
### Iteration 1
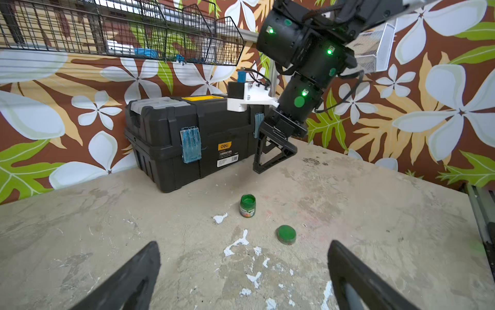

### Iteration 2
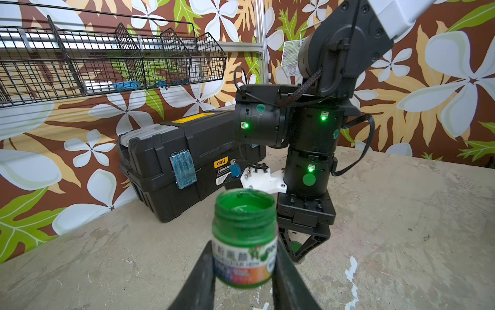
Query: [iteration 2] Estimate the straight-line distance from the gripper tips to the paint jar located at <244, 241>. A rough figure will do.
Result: 31 millimetres
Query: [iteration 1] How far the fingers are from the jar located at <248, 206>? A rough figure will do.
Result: 257 millimetres
